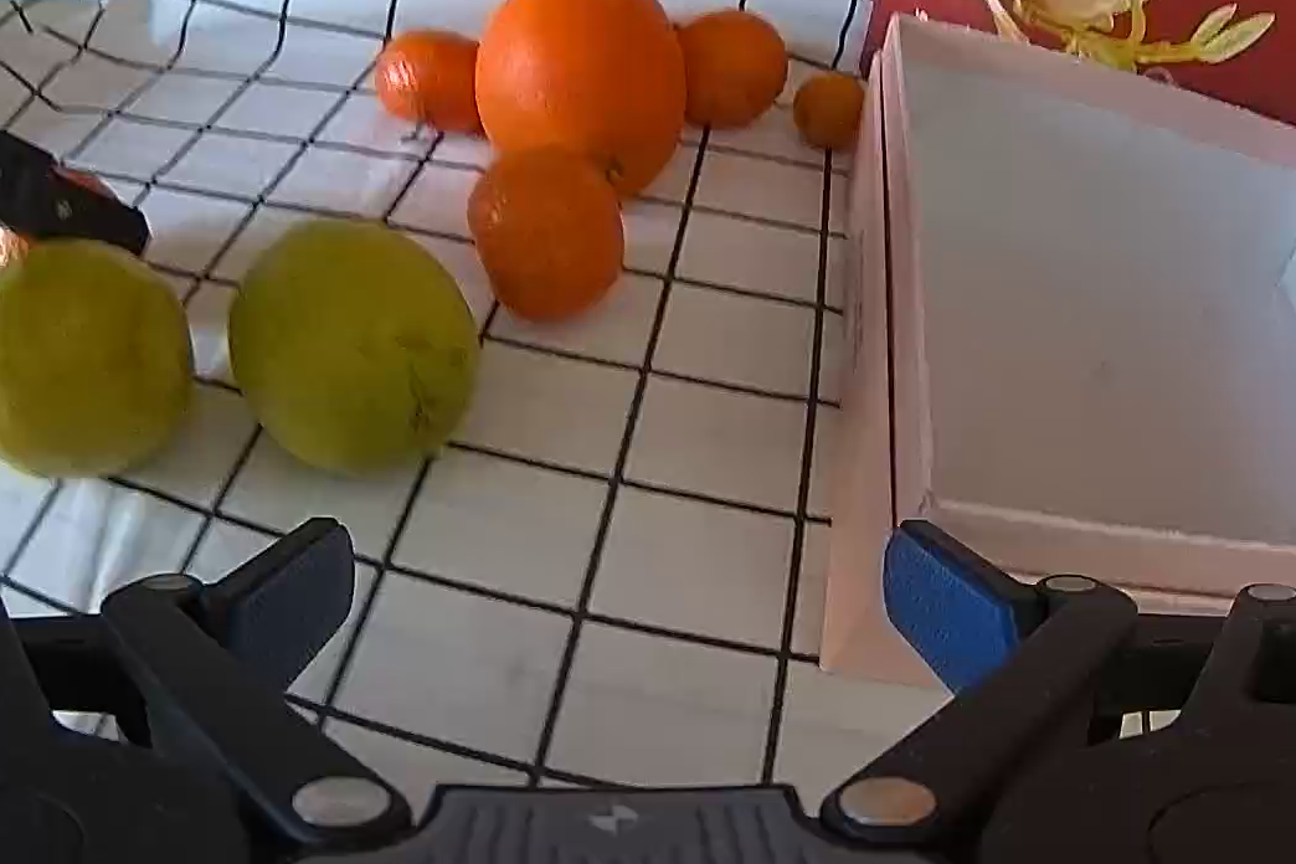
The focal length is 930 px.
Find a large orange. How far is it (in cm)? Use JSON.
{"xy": [580, 66], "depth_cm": 27.2}
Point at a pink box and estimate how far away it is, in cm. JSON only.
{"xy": [1152, 345], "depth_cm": 27.6}
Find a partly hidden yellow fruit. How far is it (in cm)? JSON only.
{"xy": [70, 379], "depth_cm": 18.2}
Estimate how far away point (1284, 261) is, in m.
0.298
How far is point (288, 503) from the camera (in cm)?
21.8
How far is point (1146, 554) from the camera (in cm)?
13.9
